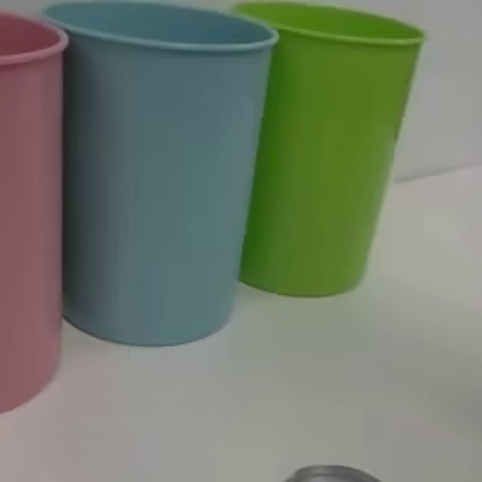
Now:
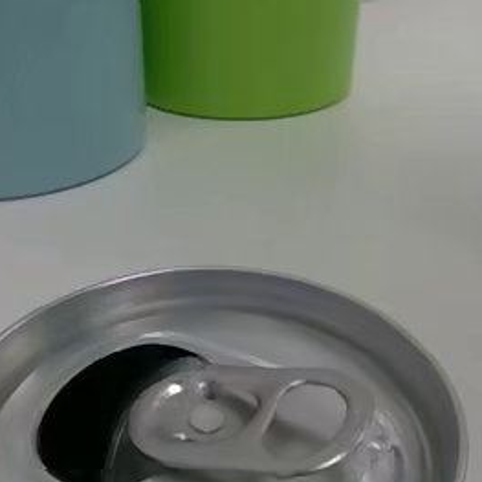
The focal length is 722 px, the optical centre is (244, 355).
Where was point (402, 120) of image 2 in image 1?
[400, 304]
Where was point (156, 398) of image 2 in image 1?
out of view
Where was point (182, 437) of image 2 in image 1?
out of view
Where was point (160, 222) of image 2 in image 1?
[252, 372]
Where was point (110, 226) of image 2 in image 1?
[223, 372]
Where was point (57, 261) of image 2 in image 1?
[196, 393]
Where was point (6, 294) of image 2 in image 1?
[172, 413]
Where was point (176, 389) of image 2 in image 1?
out of view
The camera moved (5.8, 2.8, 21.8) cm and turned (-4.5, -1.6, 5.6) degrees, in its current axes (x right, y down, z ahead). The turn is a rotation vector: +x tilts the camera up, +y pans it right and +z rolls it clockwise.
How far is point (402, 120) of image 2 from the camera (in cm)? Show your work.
Same point in image 1: (400, 304)
Lens distortion: small
Corrected for the turn = (400, 304) rotated by (4.5, 1.6, -5.6) degrees = (414, 230)
Disparity in y = 230 - 120 = 110 px
Pixels from centre = 230 - 355 = -125 px
Depth = (focal length · move down - pixels from centre · move ahead) / disparity = (722 · 2.8 - (-125) · 21.8) / 110 = (2021.6 - (-2725)) / 110 = 4746.6 / 110 = 43.2 cm
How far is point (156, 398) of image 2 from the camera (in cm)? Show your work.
Same point in image 1: out of view, so can't triangulate
Estimated depth ≈ 7.7 cm
